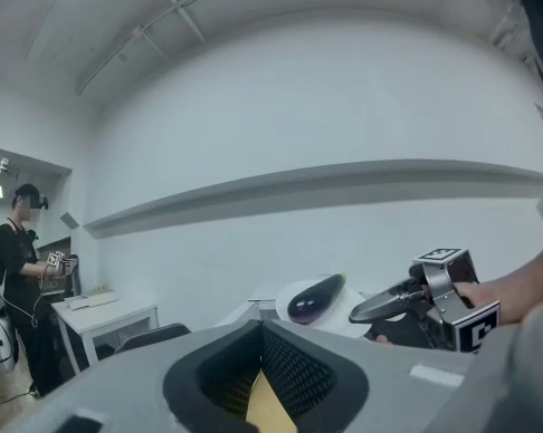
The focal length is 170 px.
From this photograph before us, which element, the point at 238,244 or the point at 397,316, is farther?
the point at 238,244

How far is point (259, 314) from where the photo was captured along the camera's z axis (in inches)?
19.43

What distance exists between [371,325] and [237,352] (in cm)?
19.9

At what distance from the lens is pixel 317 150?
0.753m

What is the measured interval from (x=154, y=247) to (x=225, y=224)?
24.77 inches

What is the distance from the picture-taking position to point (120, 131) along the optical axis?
1256 millimetres

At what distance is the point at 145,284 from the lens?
1057 millimetres

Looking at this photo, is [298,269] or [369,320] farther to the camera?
[298,269]

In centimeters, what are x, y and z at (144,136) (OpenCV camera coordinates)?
(-99.2, -67.3, 110.5)

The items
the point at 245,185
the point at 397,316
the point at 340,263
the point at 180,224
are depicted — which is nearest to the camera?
the point at 397,316

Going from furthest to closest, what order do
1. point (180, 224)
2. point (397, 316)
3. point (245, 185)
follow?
point (180, 224)
point (245, 185)
point (397, 316)

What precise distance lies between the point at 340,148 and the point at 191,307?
125.1cm

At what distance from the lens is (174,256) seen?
1.022 meters

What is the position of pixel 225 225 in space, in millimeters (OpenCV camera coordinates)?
(-273, 53, 969)

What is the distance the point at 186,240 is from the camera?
1.018 meters

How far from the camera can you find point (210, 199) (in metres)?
1.019

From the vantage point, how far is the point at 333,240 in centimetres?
82.8

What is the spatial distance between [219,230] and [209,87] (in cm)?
100.4

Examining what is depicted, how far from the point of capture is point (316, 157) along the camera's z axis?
74.8 cm

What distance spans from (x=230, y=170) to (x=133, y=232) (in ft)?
3.482

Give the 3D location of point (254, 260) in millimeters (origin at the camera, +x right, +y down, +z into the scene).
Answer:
(-94, 241, 895)

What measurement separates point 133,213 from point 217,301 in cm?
98.9

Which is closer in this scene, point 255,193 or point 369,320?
point 369,320
